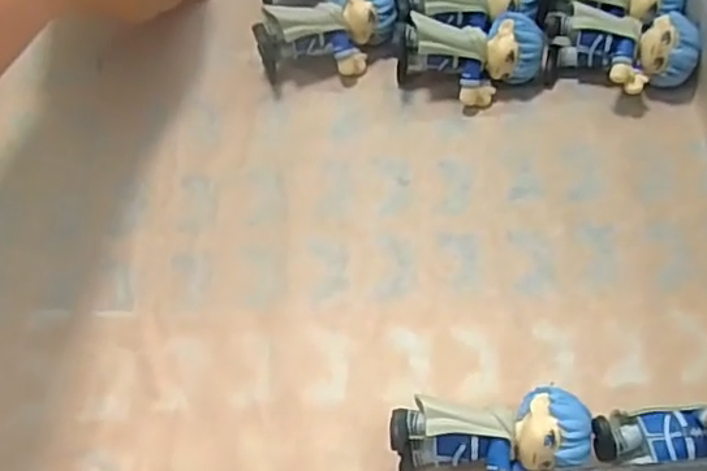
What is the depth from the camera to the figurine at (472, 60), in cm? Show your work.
Opposite edges: (398, 59), (545, 61)
Actual size across the line of sight ≈ 6.2 cm
Apparent size = √((545 - 398)² + (61 - 59)²) = 147 px
Focal length ≈ 750 px
Distance = focal length · actual size / apparent size = 750 · 6.2 / 147 = 31.6 cm
